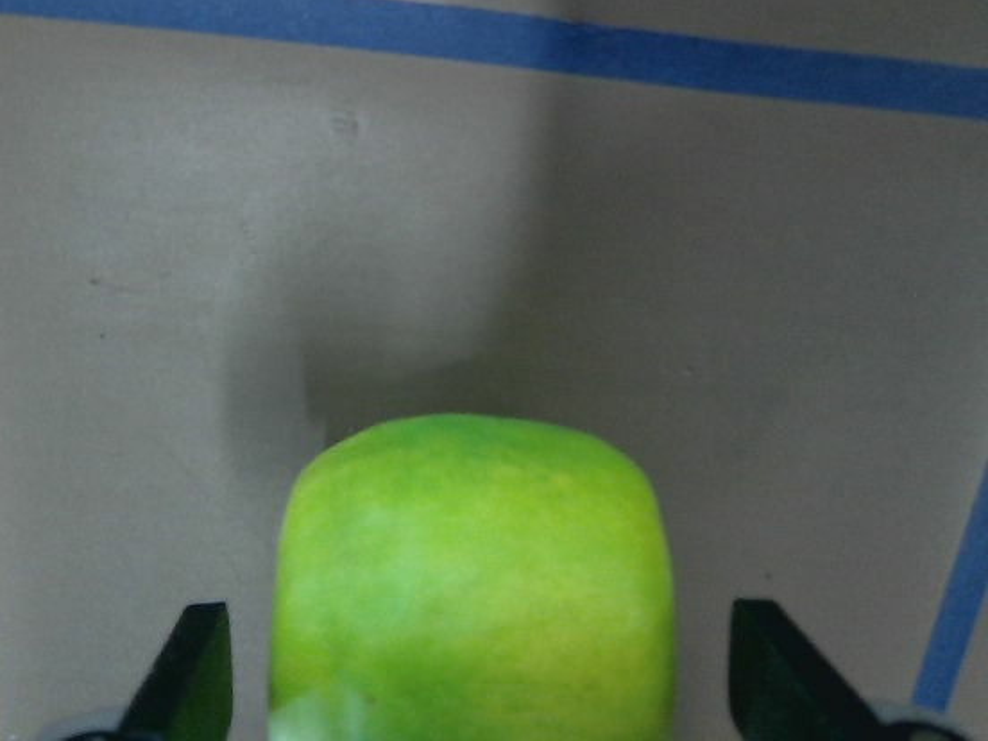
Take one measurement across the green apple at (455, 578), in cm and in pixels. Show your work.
Real span ~ 6.5 cm
Endpoints: (276, 578), (672, 578)
Span in the image = 672 - 276 = 396 px
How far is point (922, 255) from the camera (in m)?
0.17
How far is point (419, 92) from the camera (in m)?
0.17
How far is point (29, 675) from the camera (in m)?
0.20
